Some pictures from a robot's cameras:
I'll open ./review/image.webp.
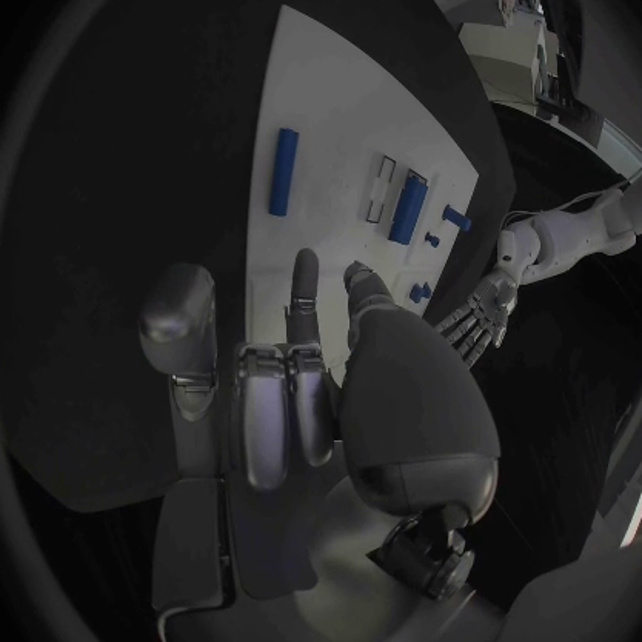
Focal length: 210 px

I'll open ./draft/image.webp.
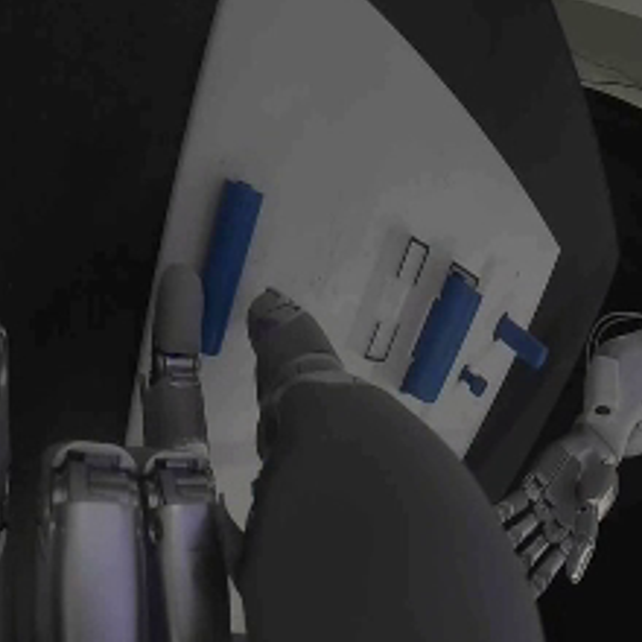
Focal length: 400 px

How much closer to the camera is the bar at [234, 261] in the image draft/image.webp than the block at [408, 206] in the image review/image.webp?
0.066 m.
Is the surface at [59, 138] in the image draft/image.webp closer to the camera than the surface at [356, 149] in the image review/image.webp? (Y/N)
Y.
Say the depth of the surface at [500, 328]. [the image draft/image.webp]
0.323 m.
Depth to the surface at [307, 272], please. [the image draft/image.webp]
0.177 m.
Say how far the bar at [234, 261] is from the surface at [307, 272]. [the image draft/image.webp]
0.051 m.
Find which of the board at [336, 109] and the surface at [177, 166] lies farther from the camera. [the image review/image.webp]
The board at [336, 109].
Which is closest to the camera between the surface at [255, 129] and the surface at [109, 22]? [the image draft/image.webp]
The surface at [109, 22].
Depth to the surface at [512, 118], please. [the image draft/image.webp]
0.255 m.
